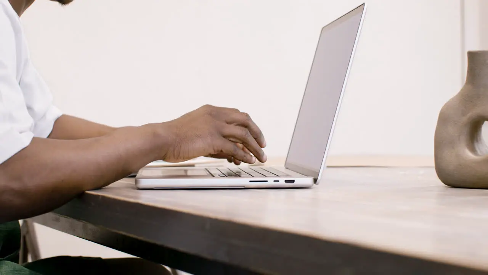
[request] Where along the depth axis is the open laptop screen near 323,94, counting from the camera (cm)? Roughly is fine. Just the number.
[reply] 94
[request] what's the real distance the open laptop screen near 323,94 to the laptop keyboard near 246,172
In cm, please. Roughly is fine. Just the number.
[reply] 14
[request] If you measured from the camera, would pixel 98,145 or the laptop keyboard be closer?
[reply] pixel 98,145
